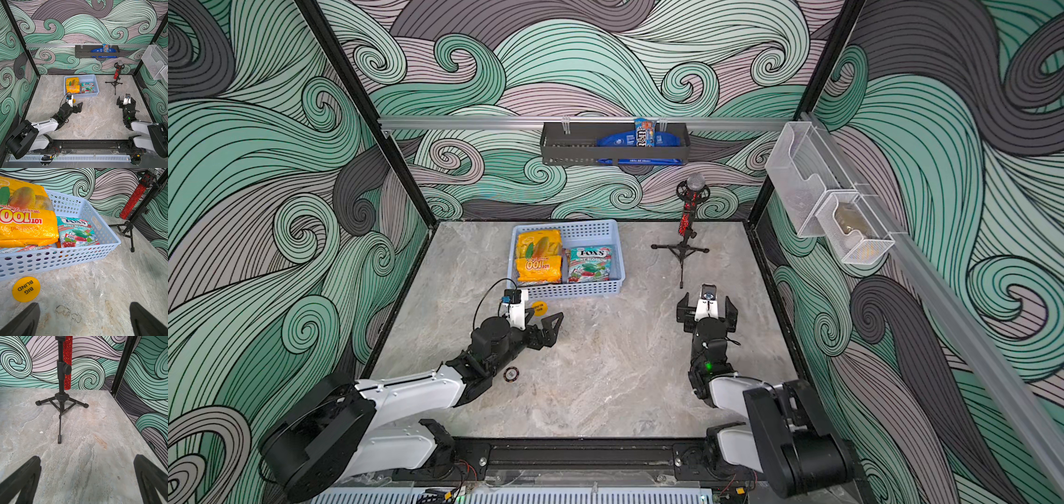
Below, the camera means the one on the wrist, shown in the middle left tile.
Question: whats the distance to the yellow bag @ (14, 216) from the gripper fingers
Answer: 191 millimeters

Question: In the approach direction, what's the distance between the fingertips and the teal bag @ (76, 232)?
Answer: 236 millimeters

Question: In the approach direction, what's the distance between the fingertips and the basket @ (38, 264)?
Answer: 104 millimeters

Question: From the jaws, how far left or right is the basket @ (38, 264)?
Answer: Left by 96 millimeters

Question: Give the lateral move that would center the gripper on the teal bag @ (76, 232).
Answer: Left by 25 millimeters

